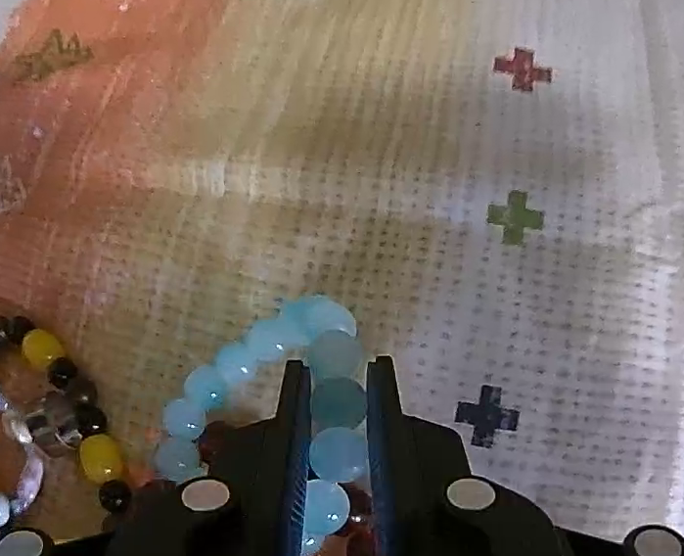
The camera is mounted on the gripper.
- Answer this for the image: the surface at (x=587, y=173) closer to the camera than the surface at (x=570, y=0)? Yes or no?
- Yes
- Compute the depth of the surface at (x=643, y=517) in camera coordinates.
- 137mm
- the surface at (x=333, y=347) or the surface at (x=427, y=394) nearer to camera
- The surface at (x=333, y=347)
